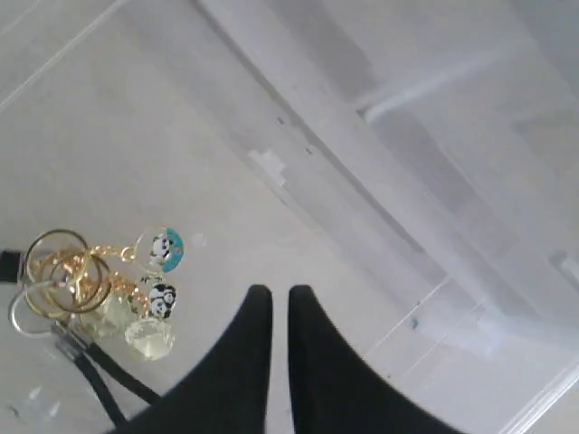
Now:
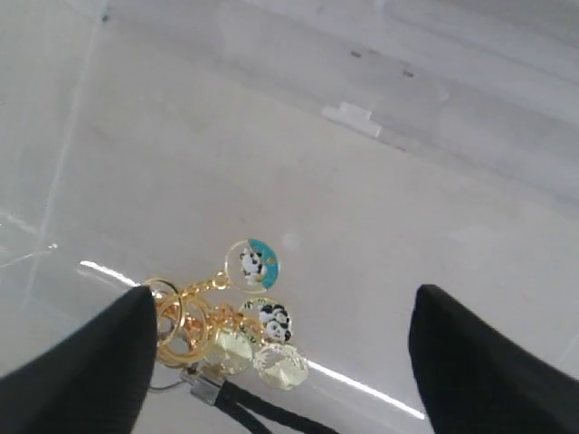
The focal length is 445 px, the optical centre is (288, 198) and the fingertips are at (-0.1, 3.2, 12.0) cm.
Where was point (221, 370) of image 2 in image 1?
[92, 331]
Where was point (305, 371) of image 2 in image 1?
[169, 347]
